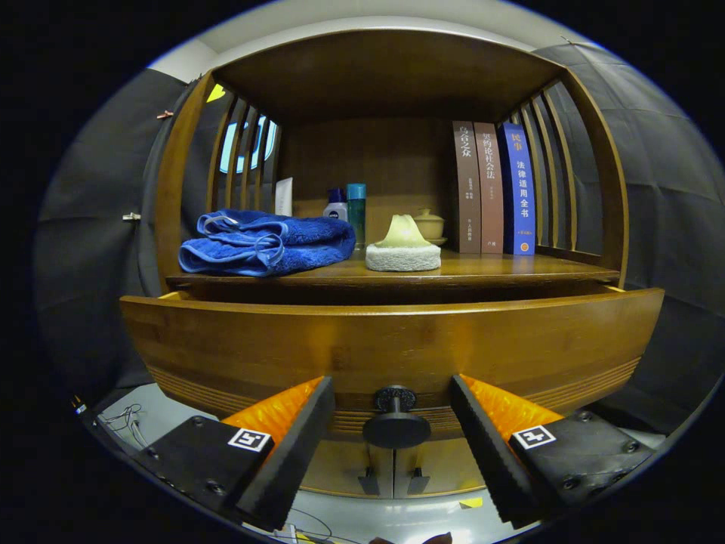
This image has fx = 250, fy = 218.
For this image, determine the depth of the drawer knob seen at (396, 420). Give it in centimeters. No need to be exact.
10cm

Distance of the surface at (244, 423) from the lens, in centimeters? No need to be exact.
8cm

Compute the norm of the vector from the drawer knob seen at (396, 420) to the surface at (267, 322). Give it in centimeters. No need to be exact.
10cm

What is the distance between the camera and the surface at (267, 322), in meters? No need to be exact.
0.14m

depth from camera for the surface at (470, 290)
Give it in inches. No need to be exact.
7in

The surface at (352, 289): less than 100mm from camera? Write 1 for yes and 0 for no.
0

